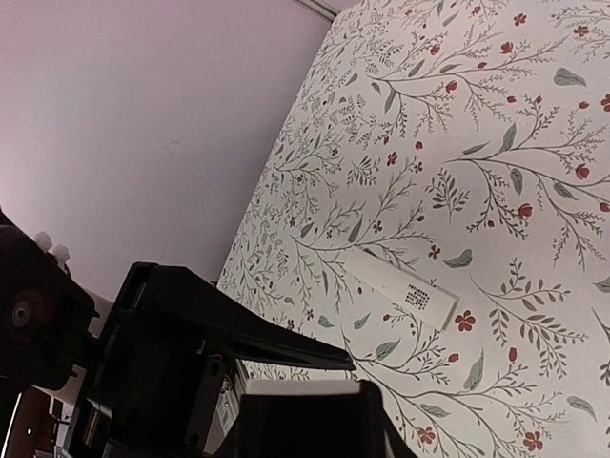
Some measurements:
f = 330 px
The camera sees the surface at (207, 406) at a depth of 142 mm.
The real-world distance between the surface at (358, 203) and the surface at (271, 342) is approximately 282 mm.
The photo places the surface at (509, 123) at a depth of 228 mm.
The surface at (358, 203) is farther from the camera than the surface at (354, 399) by 302 mm.
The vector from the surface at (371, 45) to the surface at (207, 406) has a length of 525 mm.
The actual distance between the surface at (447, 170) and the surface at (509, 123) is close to 73 mm.
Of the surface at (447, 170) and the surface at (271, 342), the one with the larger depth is the surface at (447, 170).
